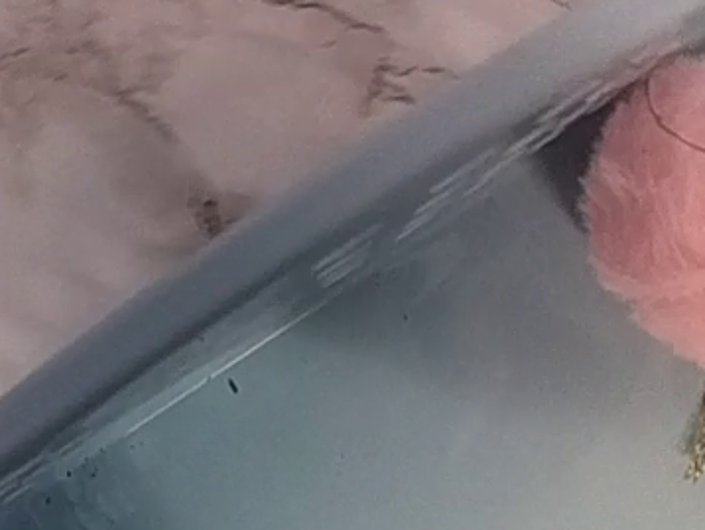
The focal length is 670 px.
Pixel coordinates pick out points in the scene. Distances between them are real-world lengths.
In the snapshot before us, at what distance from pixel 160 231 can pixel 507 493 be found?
97mm

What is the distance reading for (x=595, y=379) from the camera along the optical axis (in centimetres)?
14.8

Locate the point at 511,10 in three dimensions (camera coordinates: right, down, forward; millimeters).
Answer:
(37, -59, 144)

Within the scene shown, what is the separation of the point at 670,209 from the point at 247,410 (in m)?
0.095

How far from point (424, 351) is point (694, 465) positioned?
77mm

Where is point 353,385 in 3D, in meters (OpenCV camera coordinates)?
(0.000, 0.026, 0.144)

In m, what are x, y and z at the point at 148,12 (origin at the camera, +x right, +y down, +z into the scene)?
(-0.045, -0.058, 0.140)

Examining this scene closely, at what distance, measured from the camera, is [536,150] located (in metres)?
0.141

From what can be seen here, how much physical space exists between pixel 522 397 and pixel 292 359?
0.174 ft

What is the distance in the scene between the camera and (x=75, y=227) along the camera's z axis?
13.8 centimetres

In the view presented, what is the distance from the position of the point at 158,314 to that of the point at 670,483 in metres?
0.134

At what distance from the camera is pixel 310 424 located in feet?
0.465

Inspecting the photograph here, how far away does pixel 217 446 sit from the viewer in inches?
5.47

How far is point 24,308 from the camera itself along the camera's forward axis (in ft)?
0.448

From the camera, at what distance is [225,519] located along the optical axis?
0.138m

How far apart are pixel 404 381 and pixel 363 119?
0.189 ft

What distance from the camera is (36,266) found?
0.449 ft

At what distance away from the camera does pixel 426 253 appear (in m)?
0.144
